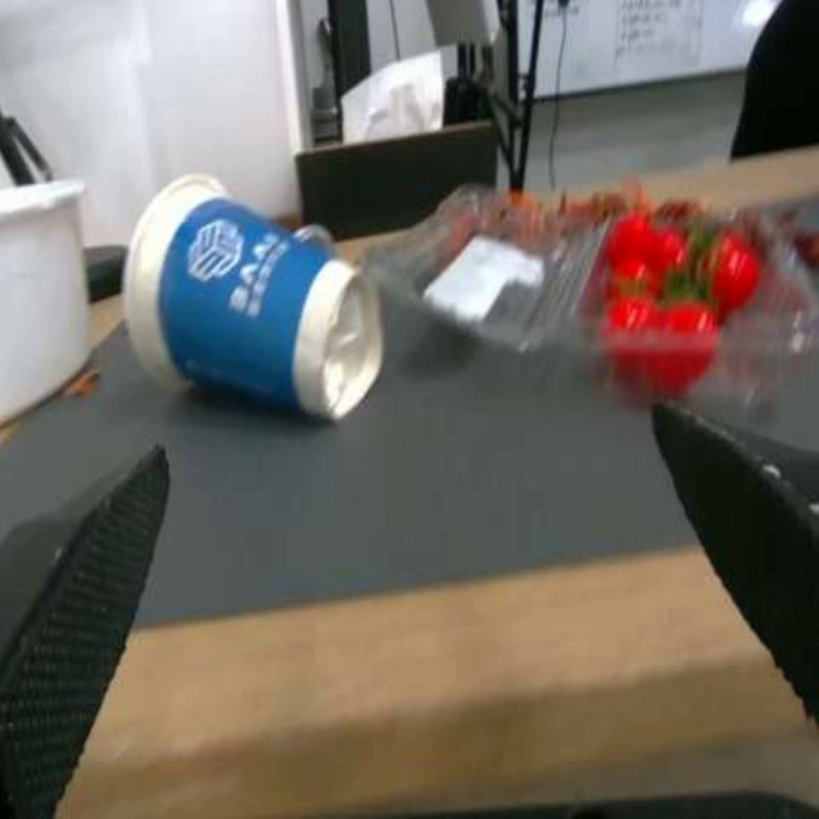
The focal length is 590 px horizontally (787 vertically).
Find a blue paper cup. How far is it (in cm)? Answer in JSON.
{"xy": [239, 306], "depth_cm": 27.6}
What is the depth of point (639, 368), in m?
0.257
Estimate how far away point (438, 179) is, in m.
0.667
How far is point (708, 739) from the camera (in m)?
0.151
